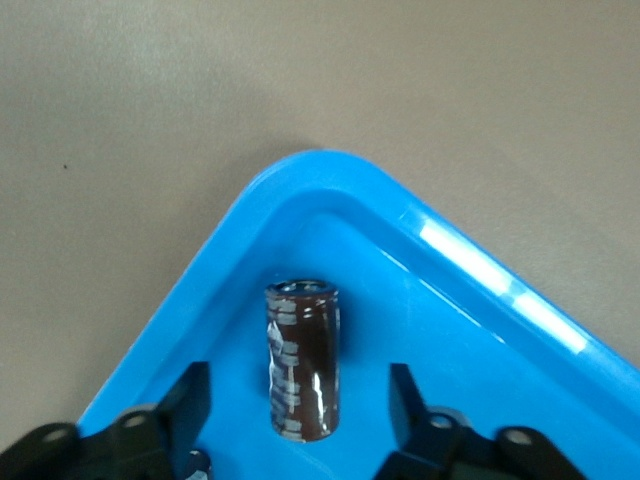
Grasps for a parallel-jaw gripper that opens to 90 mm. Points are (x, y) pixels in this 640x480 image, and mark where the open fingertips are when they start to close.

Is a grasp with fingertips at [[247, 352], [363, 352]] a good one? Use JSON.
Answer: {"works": true}

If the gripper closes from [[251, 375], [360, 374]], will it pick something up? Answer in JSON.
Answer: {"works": true}

